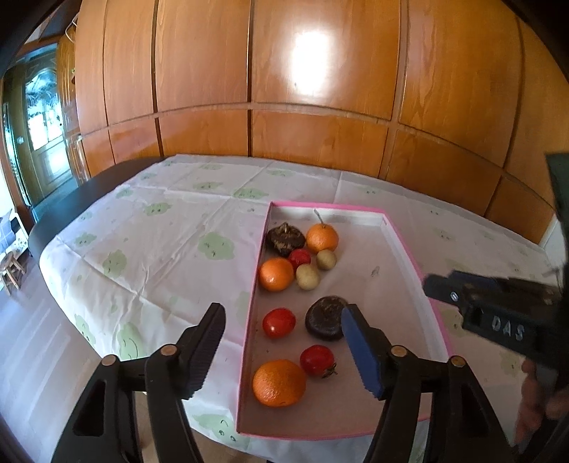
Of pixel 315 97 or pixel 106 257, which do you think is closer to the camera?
pixel 106 257

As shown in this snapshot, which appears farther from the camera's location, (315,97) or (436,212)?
(315,97)

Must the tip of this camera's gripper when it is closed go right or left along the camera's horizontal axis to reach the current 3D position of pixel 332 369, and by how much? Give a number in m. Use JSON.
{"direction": "right", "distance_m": 0.040}

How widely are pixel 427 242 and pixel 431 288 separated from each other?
225 millimetres

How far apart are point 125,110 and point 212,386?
0.970 metres

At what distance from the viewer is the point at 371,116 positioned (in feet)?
1.427

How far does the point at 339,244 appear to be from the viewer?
0.962 ft

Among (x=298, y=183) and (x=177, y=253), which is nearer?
(x=177, y=253)

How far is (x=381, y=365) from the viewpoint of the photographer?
6.5 cm

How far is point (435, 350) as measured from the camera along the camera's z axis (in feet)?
0.529

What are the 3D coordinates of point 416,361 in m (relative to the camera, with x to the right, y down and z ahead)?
(0.051, 0.043, 0.063)

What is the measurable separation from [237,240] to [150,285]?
13.2 cm

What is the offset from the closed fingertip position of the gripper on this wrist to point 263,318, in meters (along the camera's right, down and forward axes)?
(-0.016, 0.028, 0.056)

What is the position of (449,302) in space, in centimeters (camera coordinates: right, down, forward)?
(12.6, 4.1, 12.5)

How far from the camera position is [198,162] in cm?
54.9

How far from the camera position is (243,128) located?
1.793 feet

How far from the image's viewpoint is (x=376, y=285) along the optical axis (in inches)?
9.44

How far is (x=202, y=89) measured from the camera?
487 mm

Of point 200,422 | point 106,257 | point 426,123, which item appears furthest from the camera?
point 426,123

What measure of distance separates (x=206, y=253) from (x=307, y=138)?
413 mm

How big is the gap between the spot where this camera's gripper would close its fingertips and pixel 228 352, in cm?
8.9

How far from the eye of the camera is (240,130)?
1.812 feet

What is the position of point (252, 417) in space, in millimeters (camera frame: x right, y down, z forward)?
(-23, 131, 131)

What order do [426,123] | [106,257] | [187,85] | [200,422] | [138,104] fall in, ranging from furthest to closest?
1. [138,104]
2. [187,85]
3. [426,123]
4. [106,257]
5. [200,422]

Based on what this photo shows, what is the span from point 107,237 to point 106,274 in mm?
107

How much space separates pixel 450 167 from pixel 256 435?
65.9 cm

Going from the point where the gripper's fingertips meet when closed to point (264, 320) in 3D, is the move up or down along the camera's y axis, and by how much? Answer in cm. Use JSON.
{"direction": "down", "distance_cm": 2.8}
